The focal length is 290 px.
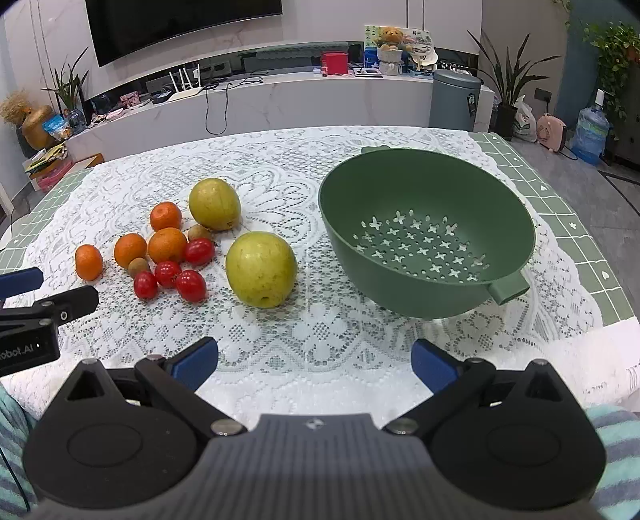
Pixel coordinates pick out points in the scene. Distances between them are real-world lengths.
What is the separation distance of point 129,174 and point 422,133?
2.009 ft

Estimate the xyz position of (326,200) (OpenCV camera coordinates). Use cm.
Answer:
(1.0, -6.2, 26.5)

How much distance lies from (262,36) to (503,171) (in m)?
1.61

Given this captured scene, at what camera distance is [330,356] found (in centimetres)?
24.0

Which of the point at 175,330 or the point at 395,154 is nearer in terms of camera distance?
the point at 175,330

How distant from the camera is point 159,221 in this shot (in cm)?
34.1

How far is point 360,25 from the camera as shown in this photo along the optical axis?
128.0cm

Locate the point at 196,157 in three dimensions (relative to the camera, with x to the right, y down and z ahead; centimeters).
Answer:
(-23.0, -21.7, 52.1)

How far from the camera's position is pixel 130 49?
119.4cm

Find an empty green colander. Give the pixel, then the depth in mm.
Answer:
(424, 228), 336 mm

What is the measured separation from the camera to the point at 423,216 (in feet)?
1.12

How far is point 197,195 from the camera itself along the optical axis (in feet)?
1.06

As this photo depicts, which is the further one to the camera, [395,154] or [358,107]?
[358,107]

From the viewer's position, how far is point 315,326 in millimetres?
261

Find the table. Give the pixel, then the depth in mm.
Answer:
[560, 200], 374 mm

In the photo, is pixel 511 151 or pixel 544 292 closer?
pixel 544 292

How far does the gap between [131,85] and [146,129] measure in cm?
48.6

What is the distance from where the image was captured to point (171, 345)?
25.3 centimetres

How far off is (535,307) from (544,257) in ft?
0.30
